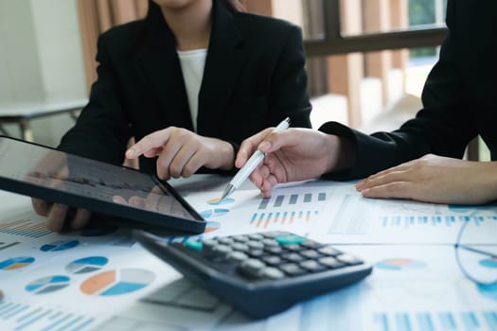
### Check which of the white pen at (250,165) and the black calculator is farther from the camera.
the white pen

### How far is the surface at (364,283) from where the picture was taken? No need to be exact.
64 centimetres

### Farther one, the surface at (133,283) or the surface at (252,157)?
the surface at (252,157)

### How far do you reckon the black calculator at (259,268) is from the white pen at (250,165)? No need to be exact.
29 centimetres

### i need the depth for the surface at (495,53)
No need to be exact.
95 centimetres

